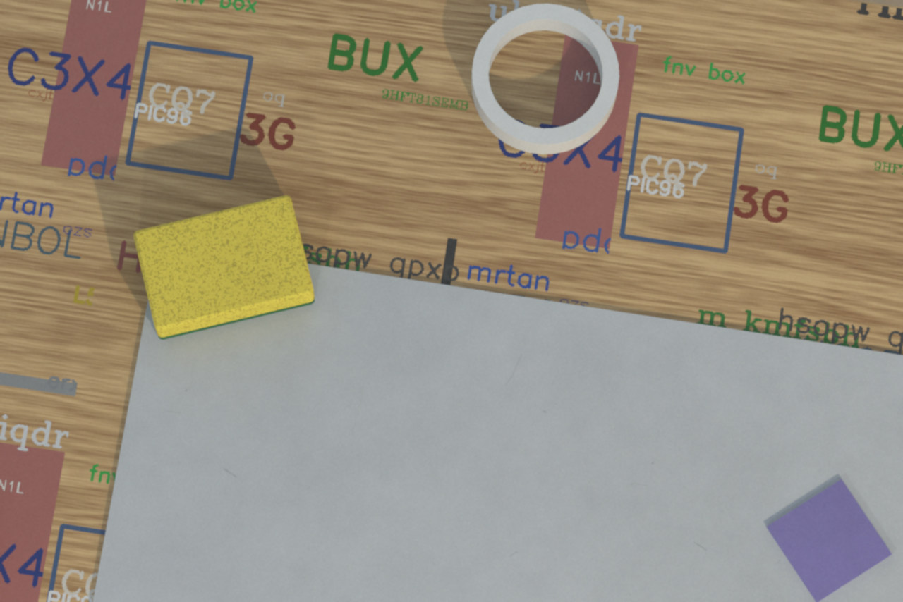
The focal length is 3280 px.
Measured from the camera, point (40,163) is 218 centimetres away.
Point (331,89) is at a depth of 220 centimetres.
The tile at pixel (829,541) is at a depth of 213 centimetres.
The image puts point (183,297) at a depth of 213 centimetres.
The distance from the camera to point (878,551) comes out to 212 centimetres.
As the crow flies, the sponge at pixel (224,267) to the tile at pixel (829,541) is 43 centimetres.
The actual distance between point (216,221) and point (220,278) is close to 4 centimetres.
